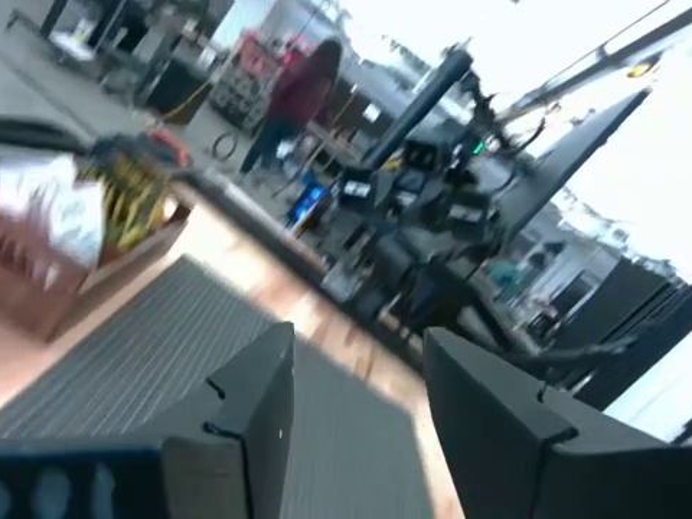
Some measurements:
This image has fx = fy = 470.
Which is the more faraway one, the point at x=619, y=39 or the point at x=500, y=402?
The point at x=619, y=39
Estimate depth: the point at x=294, y=309.
Around 0.50 m
Report the depth value at the point at x=364, y=26.
Around 3.85 m
Which of the point at x=493, y=436 and the point at x=307, y=33 is at the greater distance from the camera?
The point at x=307, y=33
How far from the camera would you say the point at x=147, y=82 is?
Around 3.40 m
